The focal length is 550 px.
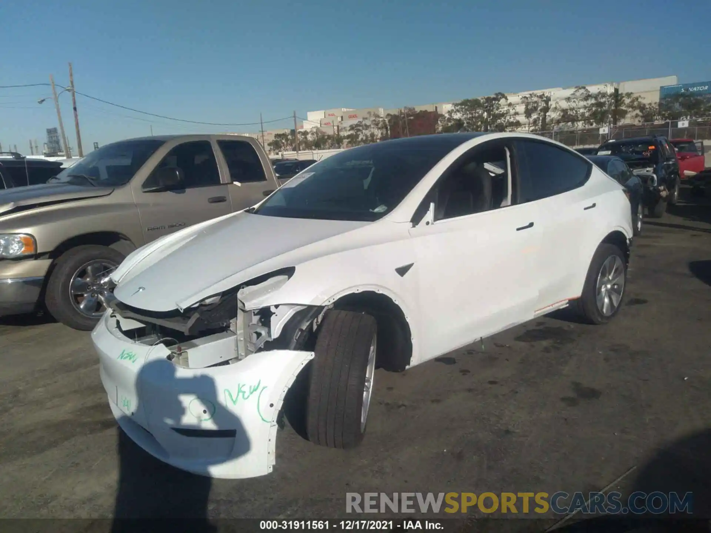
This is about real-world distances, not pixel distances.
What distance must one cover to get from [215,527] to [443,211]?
2282 mm

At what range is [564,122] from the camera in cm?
4569

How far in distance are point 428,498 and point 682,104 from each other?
173 ft

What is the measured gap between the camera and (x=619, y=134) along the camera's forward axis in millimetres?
32688

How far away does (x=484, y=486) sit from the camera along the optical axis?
281 cm

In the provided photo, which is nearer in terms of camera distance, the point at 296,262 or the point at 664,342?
the point at 296,262

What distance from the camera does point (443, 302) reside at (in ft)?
11.4

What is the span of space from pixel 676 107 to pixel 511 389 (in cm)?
5200

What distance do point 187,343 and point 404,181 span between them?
181 cm

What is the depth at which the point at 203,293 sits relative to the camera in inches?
109

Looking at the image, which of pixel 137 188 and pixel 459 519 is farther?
pixel 137 188

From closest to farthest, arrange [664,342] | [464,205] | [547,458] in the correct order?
[547,458] < [464,205] < [664,342]

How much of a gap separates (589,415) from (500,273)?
1.08 m

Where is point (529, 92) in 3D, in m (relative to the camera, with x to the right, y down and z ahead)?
(17.85, -17.85, 56.69)

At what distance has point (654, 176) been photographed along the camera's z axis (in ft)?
39.2

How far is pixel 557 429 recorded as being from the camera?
11.0 ft

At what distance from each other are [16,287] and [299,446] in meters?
3.28

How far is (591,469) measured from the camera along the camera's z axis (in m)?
2.93

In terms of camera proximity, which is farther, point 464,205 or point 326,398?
point 464,205

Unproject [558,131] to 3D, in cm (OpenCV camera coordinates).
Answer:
(1215, -808, 3303)

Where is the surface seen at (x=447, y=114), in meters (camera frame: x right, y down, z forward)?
(7.89, -12.96, 47.28)

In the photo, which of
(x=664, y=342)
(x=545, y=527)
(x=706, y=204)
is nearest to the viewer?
(x=545, y=527)

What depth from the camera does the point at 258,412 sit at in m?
2.53
